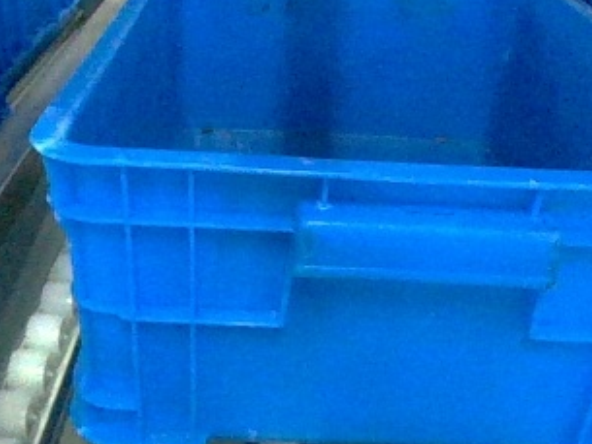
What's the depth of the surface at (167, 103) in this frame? approximately 656 mm
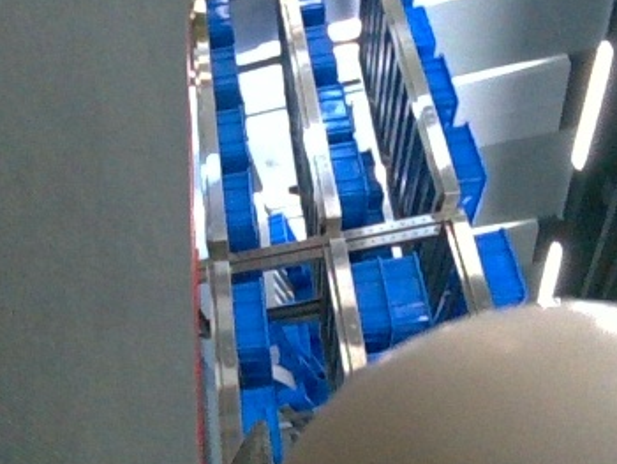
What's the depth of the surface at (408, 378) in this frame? approximately 83 mm
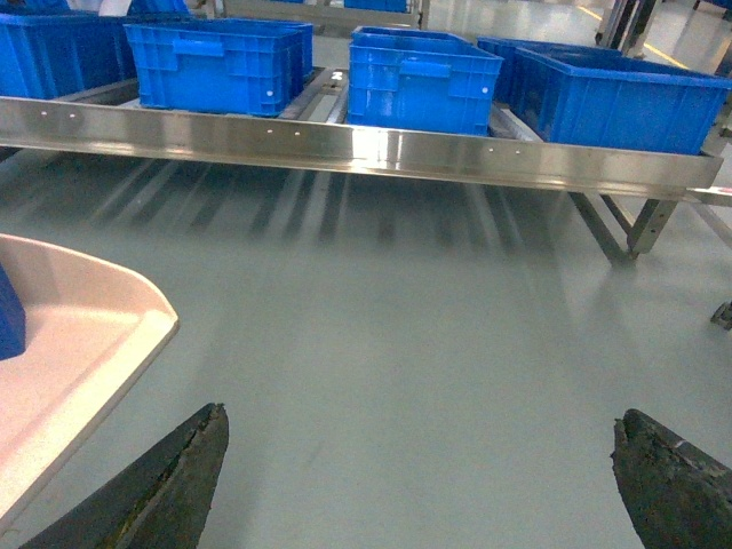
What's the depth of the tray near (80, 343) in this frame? approximately 268 mm
